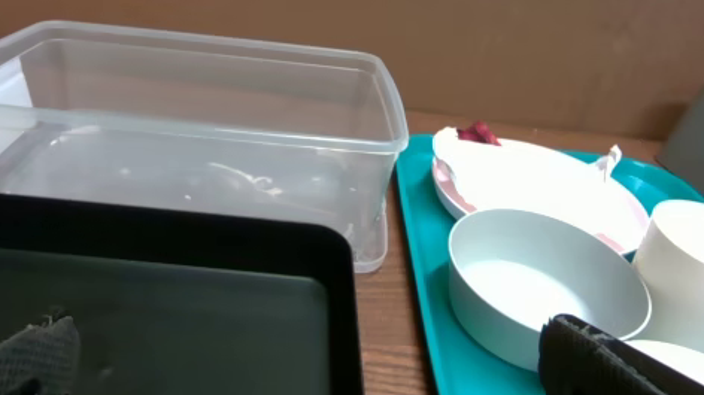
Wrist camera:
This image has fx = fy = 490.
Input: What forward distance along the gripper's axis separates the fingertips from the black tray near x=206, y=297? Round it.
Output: 17 centimetres.
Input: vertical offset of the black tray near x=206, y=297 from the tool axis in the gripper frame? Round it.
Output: 14 centimetres down.
